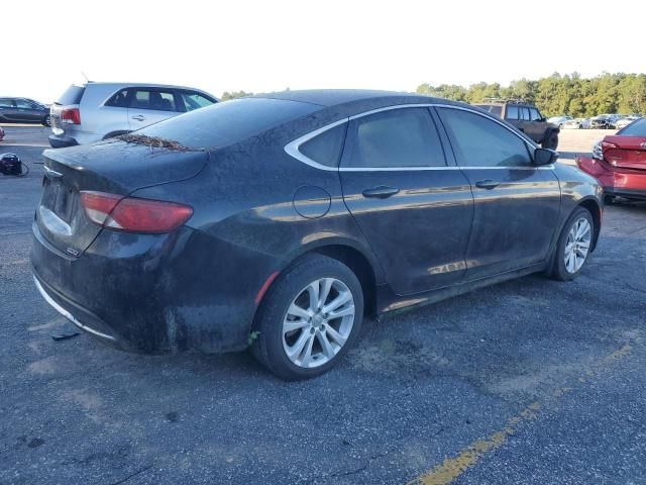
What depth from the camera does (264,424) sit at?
2689 mm

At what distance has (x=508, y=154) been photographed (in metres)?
4.33

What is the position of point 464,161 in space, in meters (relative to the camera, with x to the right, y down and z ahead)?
(1.02, -0.59, 3.90)

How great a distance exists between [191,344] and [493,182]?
8.26 feet

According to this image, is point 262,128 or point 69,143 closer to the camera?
point 262,128

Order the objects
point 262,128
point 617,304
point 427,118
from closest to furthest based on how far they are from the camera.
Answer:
point 262,128 → point 427,118 → point 617,304

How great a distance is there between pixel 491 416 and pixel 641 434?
0.73 metres

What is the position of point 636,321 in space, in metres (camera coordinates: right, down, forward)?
(2.40, 0.61, 4.13)

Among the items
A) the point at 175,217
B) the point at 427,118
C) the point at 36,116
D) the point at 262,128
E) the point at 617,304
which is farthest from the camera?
the point at 36,116

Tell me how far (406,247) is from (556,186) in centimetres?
195

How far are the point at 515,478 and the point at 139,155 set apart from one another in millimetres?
2427

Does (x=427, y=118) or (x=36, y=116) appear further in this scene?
(x=36, y=116)

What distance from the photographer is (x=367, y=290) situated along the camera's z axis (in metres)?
3.46

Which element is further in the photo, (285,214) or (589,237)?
(589,237)

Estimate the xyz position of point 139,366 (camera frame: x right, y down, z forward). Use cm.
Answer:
(-109, 73, 321)

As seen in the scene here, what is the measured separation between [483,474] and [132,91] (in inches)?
366

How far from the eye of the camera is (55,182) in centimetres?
309

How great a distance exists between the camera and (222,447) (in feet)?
8.21

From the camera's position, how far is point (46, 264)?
2971 mm

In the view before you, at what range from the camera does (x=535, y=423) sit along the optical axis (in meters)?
2.77

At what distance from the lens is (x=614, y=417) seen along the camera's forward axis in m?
2.85

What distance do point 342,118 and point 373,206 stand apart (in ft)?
1.87

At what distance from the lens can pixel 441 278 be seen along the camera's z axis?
3750 millimetres
